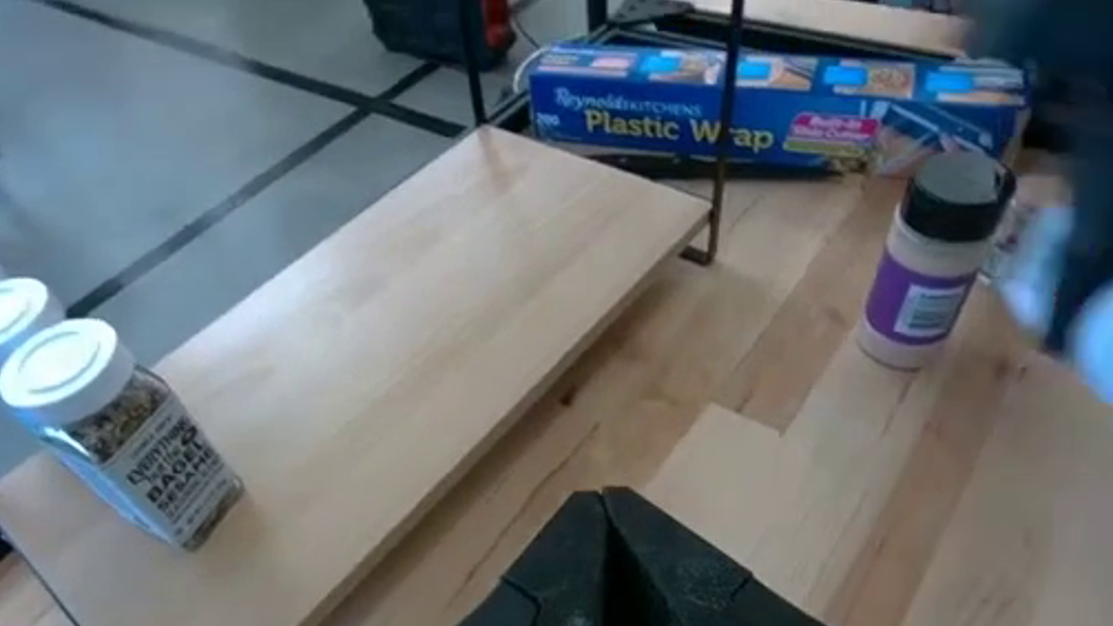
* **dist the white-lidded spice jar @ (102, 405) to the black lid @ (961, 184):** 38.2 cm
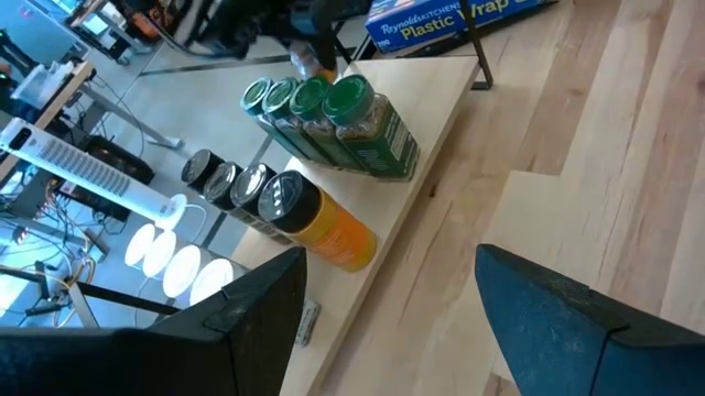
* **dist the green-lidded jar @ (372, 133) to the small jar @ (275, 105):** 10.8 cm
